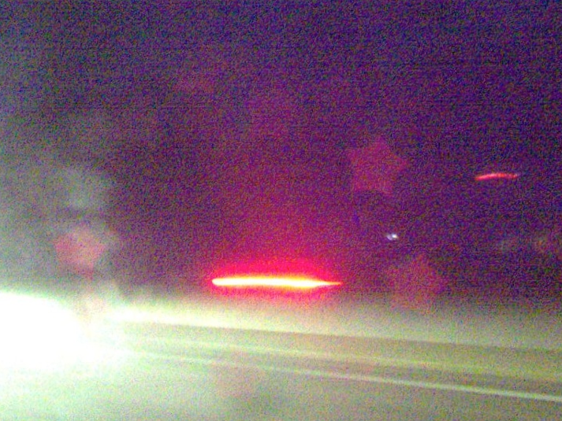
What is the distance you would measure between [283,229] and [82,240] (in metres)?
20.4

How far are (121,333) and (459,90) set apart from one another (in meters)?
37.0

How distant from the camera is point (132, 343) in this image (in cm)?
1253

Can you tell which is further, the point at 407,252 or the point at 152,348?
the point at 407,252

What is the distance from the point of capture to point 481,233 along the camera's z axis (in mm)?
41788

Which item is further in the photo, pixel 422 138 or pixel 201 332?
pixel 422 138

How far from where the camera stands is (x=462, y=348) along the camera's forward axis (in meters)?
10.0

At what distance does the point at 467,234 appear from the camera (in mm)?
47433

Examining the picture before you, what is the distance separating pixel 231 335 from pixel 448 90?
124 feet

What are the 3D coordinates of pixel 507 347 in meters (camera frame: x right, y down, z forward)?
(2.58, 1.57, 9.81)

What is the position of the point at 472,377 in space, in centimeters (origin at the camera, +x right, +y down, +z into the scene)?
(219, 192, 976)

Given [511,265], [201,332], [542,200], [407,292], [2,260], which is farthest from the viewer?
[2,260]

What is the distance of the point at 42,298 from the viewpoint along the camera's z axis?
14.0m

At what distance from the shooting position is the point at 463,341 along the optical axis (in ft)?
33.1

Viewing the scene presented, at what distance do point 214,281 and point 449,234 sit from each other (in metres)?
36.8

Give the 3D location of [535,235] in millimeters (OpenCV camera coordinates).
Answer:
(11243, 1152, 38356)

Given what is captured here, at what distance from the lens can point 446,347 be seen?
10.1 metres

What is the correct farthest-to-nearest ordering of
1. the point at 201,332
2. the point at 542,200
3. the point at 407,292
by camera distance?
the point at 542,200 > the point at 201,332 > the point at 407,292

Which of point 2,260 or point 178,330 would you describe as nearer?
point 178,330

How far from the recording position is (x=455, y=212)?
155 ft

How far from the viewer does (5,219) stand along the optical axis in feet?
218

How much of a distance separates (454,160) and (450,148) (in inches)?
30.2

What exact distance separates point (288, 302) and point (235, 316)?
3.03 feet
